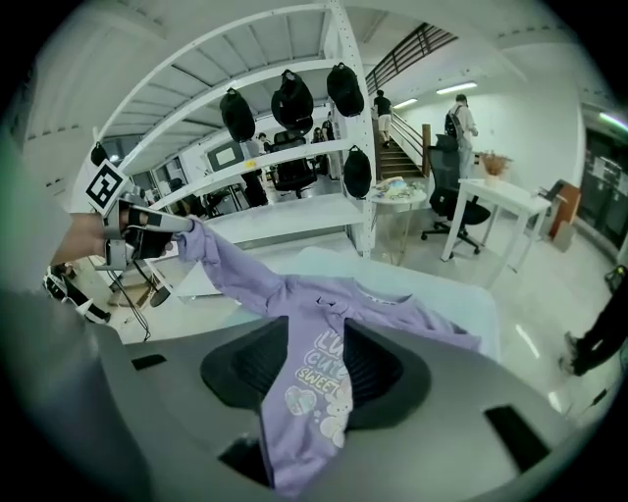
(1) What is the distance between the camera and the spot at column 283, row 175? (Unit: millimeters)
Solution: roughly 1907 mm
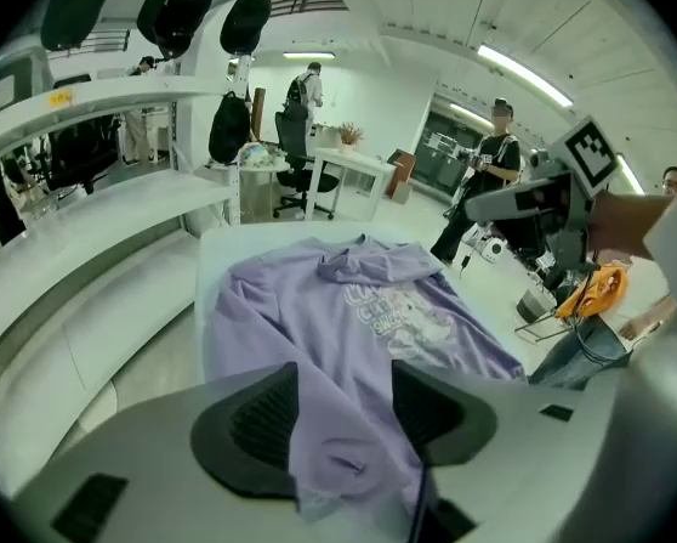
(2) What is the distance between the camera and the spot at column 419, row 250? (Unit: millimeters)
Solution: roughly 484 mm
